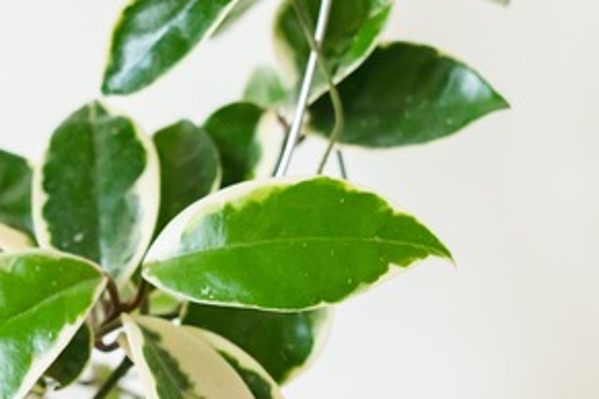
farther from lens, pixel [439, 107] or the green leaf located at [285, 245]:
Pixel [439, 107]
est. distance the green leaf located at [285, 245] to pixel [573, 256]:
293 mm
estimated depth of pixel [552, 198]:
754 mm
